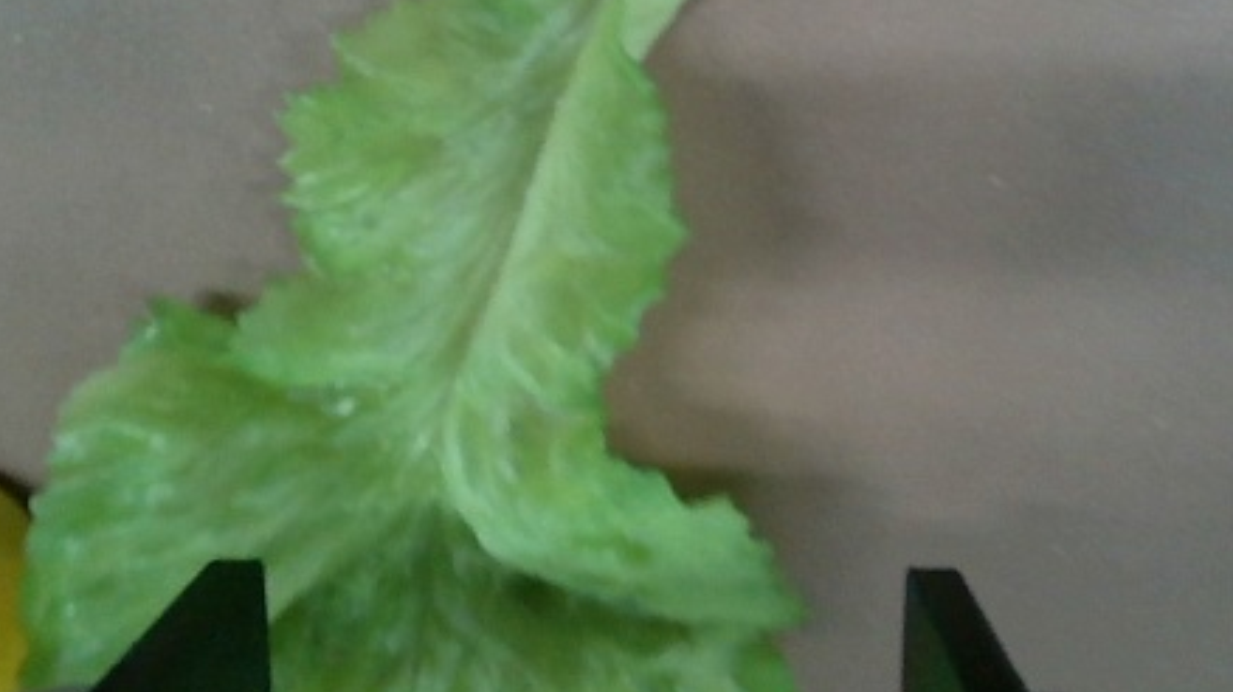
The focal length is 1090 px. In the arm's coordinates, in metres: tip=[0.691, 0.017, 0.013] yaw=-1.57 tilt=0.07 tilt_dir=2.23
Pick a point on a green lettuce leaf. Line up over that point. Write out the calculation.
Green lettuce leaf: at (530, 668)
Where the gripper would land: (594, 592)
Error right in the picture ≈ -0.012 m
Error up in the picture ≈ -0.017 m
Picture right, in the arm's axes = (cos(yaw), sin(yaw)) = (cos(-1.57), sin(-1.57)) = (0.001, -1.000)
Picture up, in the arm's axes = (-sin(yaw), cos(yaw)) = (1.000, 0.001)
Move = error right * picture right + error up * picture up = -0.012 * (0.001, -1.000) + (-0.017) * (1.000, 0.001) = (-0.017, 0.012) m
Goal = tip + move = (0.691, 0.017) + (-0.017, 0.012) = (0.674, 0.029) m
Length of the move = sqrt((-0.017)^2 + 0.012^2) = 0.021 m
Lined up before moving (within 0.02 m)? 0.021 >= 0.02, so no
